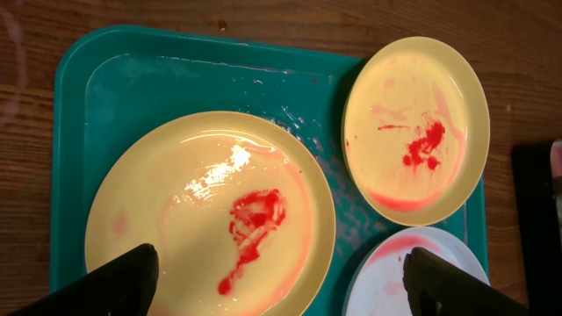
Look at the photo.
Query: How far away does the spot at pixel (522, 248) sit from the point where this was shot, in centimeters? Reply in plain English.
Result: The camera sees the spot at pixel (522, 248) at a depth of 36.6 centimeters.
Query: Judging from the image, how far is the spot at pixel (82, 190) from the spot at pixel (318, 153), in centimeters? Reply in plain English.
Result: From the spot at pixel (82, 190) to the spot at pixel (318, 153) it is 18.9 centimeters.
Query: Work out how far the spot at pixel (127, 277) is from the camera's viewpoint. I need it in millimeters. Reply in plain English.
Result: The spot at pixel (127, 277) is at a depth of 77 millimeters.
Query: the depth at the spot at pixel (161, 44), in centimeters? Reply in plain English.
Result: The spot at pixel (161, 44) has a depth from the camera of 21.5 centimeters.
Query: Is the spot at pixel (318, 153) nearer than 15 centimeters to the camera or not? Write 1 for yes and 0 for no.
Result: 0
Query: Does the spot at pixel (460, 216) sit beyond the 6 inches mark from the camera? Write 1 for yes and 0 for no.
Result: 1
